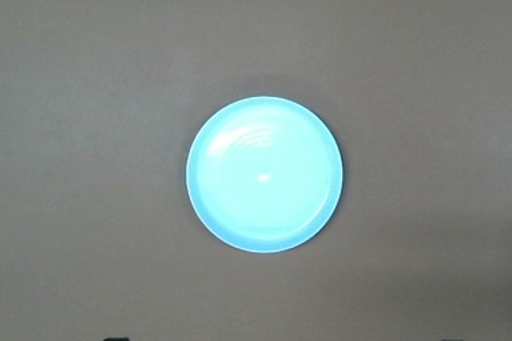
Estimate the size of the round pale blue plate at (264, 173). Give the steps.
True size ≈ 18.6 cm
Opposite edges: (186, 175), (342, 175)
Size in the image = 342 − 186 = 156 px
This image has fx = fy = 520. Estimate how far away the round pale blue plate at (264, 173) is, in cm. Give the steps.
Depth = focal length × true size / size in the image = 520 × 18.6 / 156 = 62.0 cm
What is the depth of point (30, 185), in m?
0.637
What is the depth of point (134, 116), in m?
0.636
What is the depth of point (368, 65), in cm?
63.6
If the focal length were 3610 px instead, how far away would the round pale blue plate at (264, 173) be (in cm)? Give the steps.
Depth = focal length × true size / size in the image = 3610 × 18.6 / 156 = 430.4 cm
